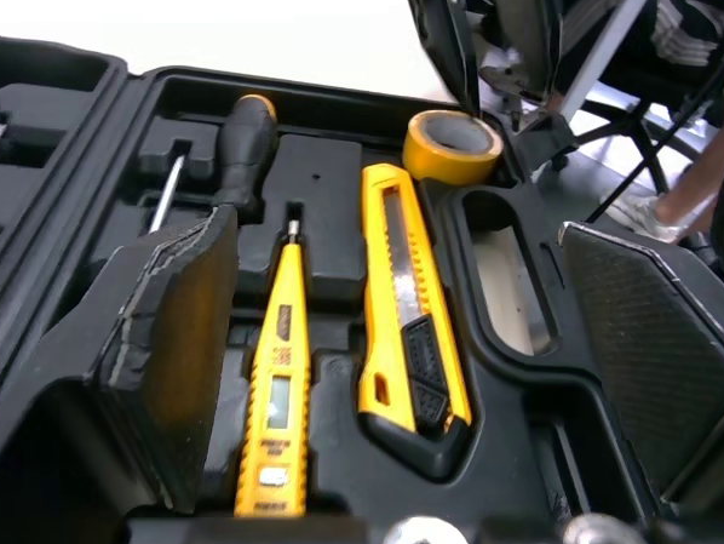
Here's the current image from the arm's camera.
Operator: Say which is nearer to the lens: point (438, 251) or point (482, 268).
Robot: Point (438, 251).
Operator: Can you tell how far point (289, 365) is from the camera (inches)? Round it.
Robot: 6 inches.
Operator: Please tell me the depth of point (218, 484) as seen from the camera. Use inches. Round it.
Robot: 5 inches.
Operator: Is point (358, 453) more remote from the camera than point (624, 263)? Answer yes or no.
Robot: Yes.
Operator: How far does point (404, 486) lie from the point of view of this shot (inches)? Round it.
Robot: 5 inches.
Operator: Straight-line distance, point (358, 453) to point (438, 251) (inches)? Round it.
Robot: 4 inches.
